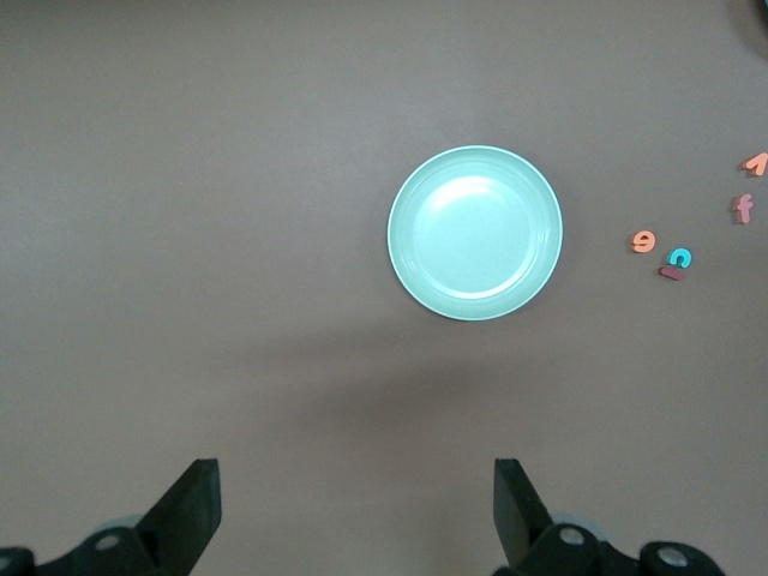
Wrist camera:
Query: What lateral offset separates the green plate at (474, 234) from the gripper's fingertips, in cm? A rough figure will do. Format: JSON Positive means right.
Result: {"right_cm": 11}
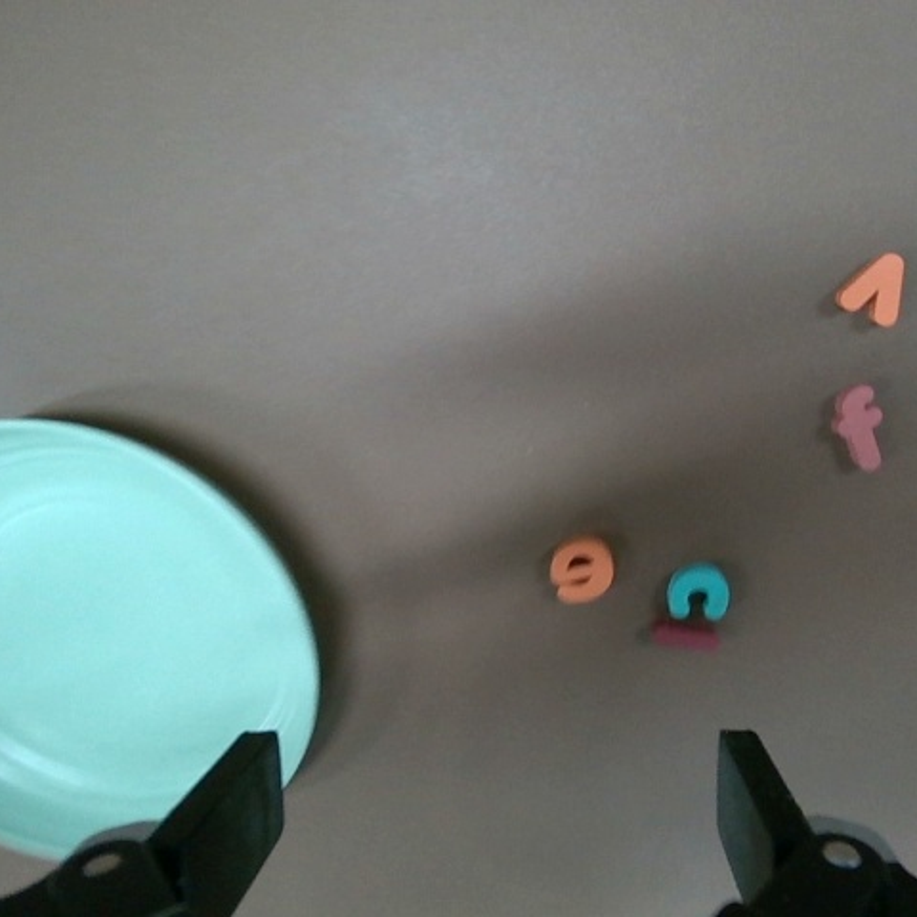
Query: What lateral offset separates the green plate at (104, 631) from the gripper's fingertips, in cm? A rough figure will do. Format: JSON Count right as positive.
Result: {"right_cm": -18}
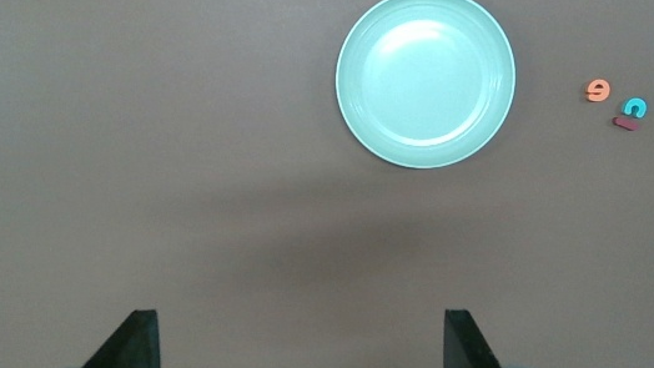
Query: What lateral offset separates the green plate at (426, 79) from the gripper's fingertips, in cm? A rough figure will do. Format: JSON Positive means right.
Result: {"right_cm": 12}
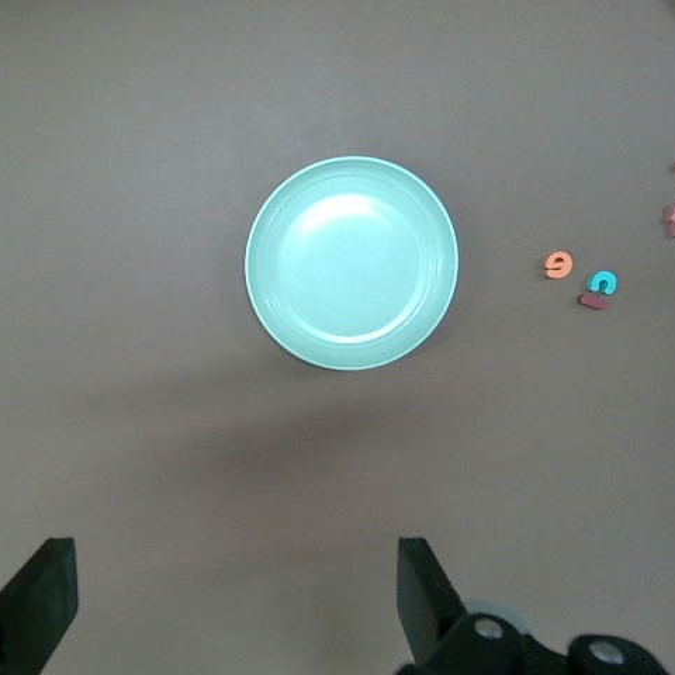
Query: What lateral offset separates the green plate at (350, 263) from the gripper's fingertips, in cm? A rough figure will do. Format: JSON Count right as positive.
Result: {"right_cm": 8}
